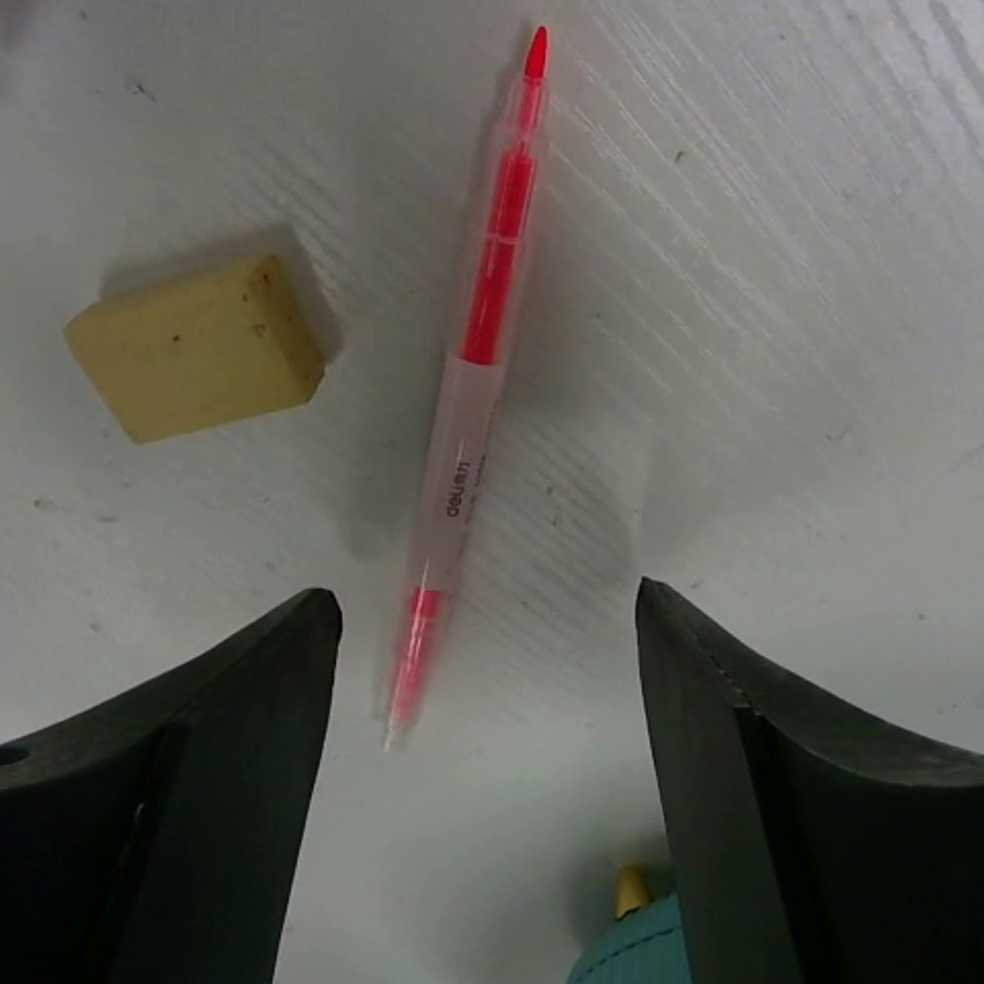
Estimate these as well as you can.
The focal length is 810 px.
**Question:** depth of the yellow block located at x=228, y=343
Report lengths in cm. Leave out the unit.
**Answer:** 12

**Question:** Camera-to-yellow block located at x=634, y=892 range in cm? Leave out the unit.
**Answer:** 22

